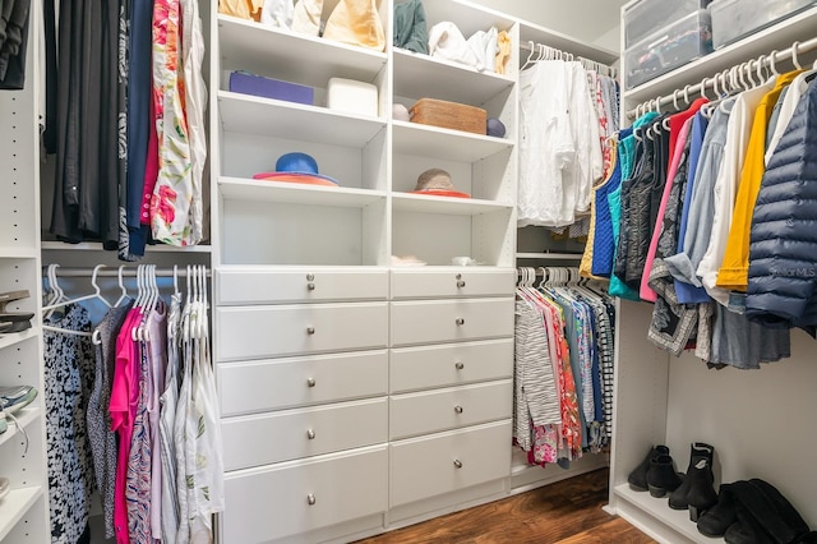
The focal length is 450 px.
1. Using depth, how far is the clear plastic storage bin at (669,49) from the white hanging rod at (723,77)?
(A) 0.26 metres (B) 1.04 metres (C) 0.41 metres (D) 0.65 metres
(A) 0.26 metres
2. Could you figure out which of the metal closet rod at (115,272) and the blue hat on shelf at (298,170) is farther away?
(A) the metal closet rod (B) the blue hat on shelf
(B) the blue hat on shelf
3. In three-dimensional space, how far apart are the purple storage box at (271,88) and the metal closet rod at (115,272)?
(A) 1.37 metres (B) 0.85 metres (C) 2.20 metres (D) 0.53 metres
(B) 0.85 metres
